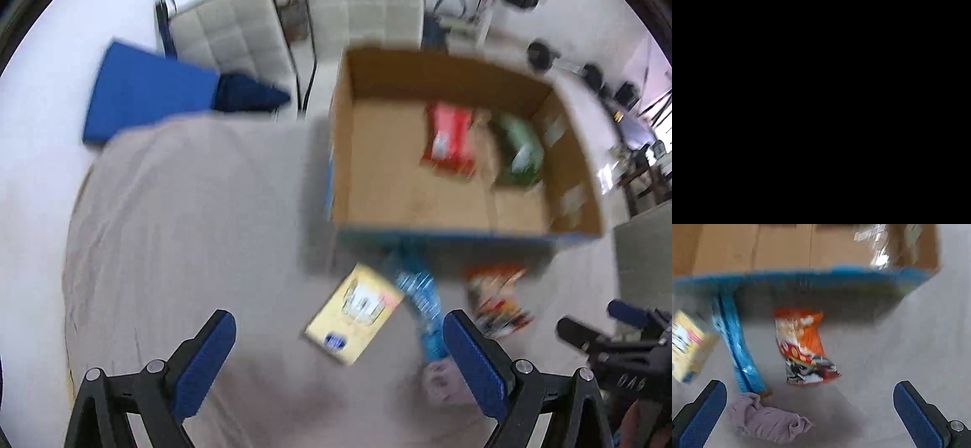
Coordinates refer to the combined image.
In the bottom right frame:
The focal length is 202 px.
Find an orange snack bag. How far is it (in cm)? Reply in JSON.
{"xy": [802, 346], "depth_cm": 21.7}
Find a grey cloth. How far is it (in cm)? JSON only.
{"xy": [926, 347], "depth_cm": 20.2}
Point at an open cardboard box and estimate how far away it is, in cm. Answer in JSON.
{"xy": [680, 243], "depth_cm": 23.7}
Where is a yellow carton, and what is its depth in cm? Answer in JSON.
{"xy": [688, 346], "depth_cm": 22.7}
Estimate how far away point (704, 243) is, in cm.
25.4
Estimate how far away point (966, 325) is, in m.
0.195
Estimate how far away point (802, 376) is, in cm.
21.9
